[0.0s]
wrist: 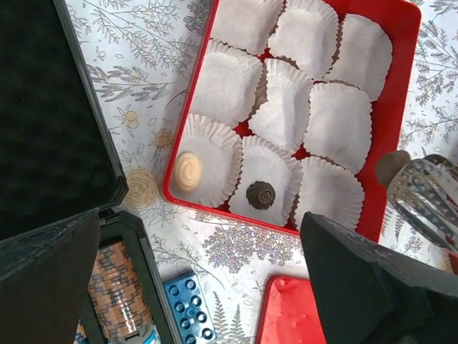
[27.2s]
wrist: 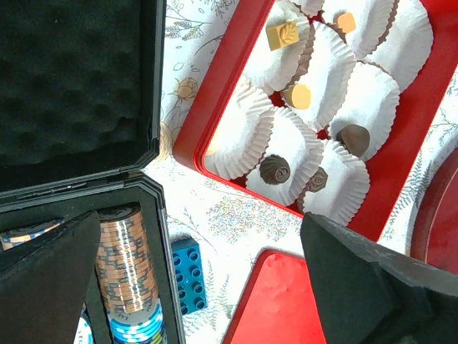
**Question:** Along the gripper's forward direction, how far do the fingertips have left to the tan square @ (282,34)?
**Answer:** approx. 8in

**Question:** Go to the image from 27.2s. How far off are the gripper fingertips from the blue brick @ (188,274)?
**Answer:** approx. 7in

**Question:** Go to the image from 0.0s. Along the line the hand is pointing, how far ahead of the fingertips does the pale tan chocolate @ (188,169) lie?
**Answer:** approx. 6in

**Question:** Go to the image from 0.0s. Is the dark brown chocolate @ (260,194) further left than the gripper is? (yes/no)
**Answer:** no

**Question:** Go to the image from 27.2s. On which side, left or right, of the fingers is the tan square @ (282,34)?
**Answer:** right

